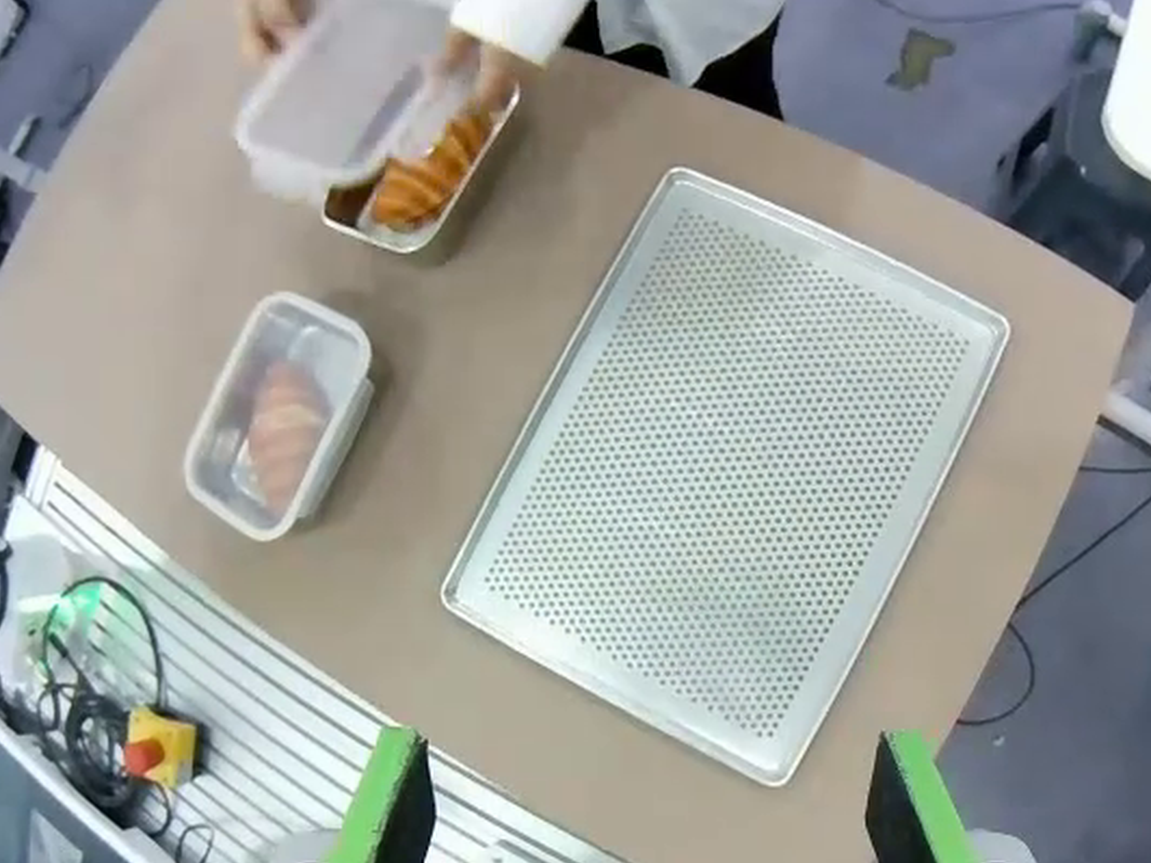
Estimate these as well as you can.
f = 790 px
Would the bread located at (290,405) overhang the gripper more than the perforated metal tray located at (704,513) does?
No.
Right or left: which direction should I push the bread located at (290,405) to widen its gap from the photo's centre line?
Left.
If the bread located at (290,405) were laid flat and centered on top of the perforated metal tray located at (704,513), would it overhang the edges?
No.
